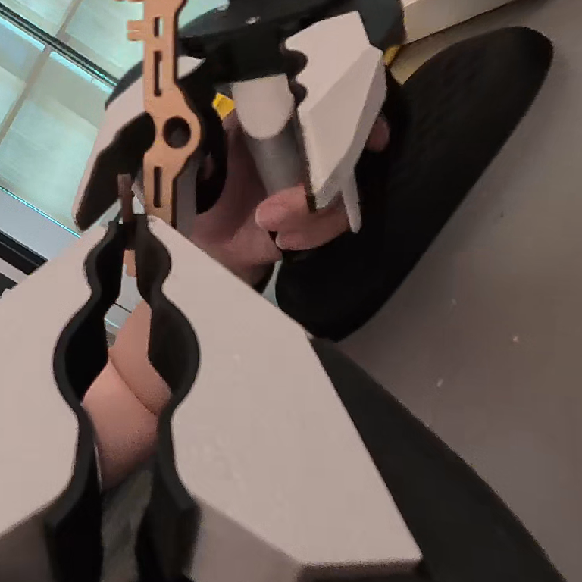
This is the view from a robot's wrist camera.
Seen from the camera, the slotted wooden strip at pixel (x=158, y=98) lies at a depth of 138 millimeters.
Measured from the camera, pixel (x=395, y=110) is 365 millimeters away.
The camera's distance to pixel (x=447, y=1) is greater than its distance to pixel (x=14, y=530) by 352 millimeters.
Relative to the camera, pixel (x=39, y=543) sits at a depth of 65 millimeters.
